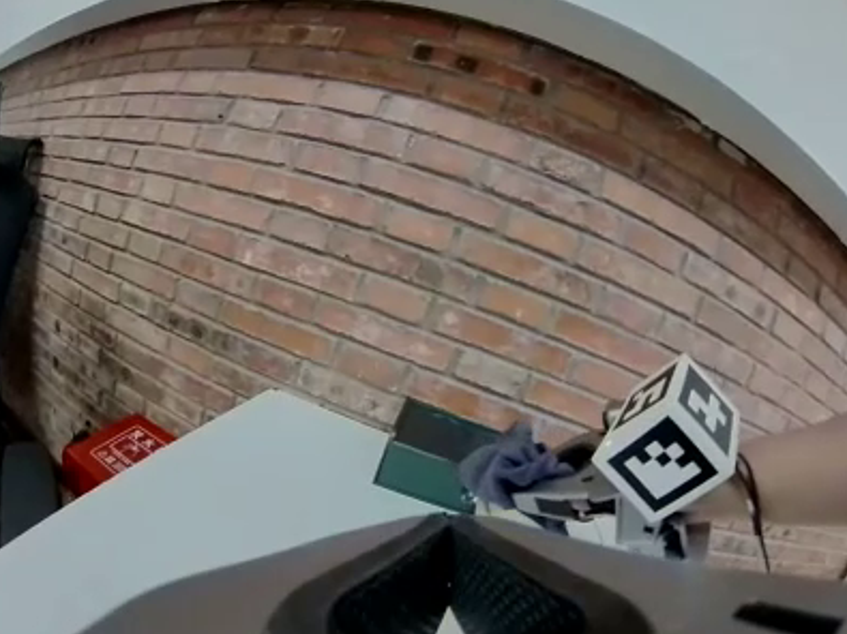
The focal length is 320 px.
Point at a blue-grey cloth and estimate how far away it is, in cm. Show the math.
Pixel: (513, 463)
Edges: (496, 442), (526, 489)
Apparent span = √((526 − 496)² + (489 − 442)²) = 56 px
True span ≈ 5.1 cm
Distance from the camera = focal length × true span / apparent span = 320 × 5.1 / 56 = 29.1 cm
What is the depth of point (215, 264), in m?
0.506
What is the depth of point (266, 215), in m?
0.486
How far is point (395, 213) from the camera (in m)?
0.477
